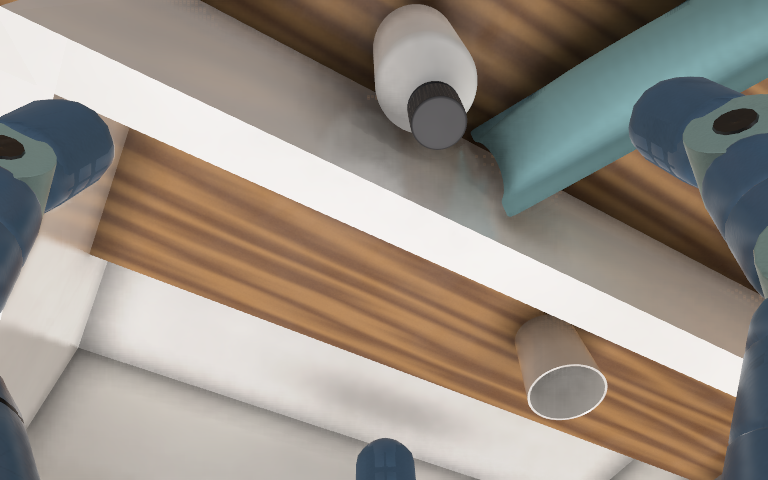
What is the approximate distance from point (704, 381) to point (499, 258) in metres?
0.167

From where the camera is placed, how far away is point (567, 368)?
1.682 ft

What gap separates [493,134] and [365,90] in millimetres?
93

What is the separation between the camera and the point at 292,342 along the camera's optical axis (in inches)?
24.72

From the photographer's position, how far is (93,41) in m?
0.236

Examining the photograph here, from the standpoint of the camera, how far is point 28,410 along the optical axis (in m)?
0.496

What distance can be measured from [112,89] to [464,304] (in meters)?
0.343

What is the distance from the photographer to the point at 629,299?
0.317 m

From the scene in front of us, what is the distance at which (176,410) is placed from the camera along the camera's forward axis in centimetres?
62.2

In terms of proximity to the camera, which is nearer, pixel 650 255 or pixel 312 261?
pixel 650 255

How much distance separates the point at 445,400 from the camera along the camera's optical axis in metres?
0.685

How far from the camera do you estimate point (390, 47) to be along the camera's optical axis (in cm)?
29.3

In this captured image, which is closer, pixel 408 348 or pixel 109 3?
pixel 109 3

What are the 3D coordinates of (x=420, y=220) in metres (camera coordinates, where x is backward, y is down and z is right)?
(-0.277, -0.010, 0.018)

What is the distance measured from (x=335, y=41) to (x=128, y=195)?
0.201 m

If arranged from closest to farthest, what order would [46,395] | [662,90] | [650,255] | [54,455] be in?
[662,90]
[650,255]
[54,455]
[46,395]

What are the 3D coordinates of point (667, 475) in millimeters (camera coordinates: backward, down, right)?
(-702, 298, 359)

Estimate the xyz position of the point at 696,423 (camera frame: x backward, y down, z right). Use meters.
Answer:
(-0.593, 0.196, 0.334)

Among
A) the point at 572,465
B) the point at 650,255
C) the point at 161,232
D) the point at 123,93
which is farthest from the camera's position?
the point at 572,465

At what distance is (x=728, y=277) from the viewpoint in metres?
0.490

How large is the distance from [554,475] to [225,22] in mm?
712

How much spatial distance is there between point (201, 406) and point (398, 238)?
46.3 cm

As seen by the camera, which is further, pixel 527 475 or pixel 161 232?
pixel 527 475
